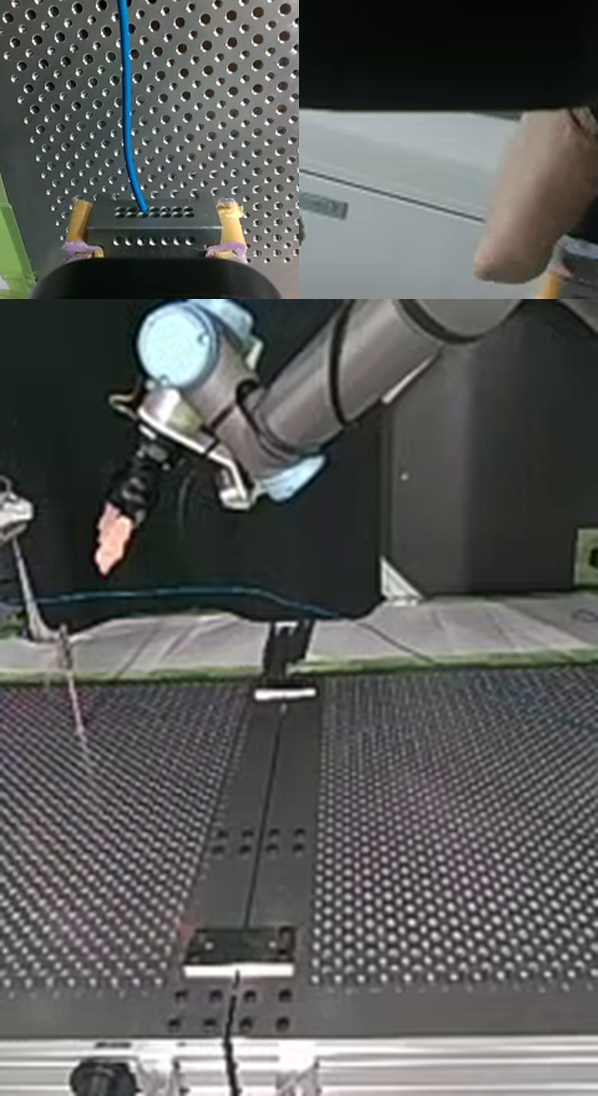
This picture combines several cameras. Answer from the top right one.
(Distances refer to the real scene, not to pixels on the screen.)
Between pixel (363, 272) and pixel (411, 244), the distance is 9 centimetres.
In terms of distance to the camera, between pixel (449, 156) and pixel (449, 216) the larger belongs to pixel (449, 156).
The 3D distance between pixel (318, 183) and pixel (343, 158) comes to 9 centimetres.
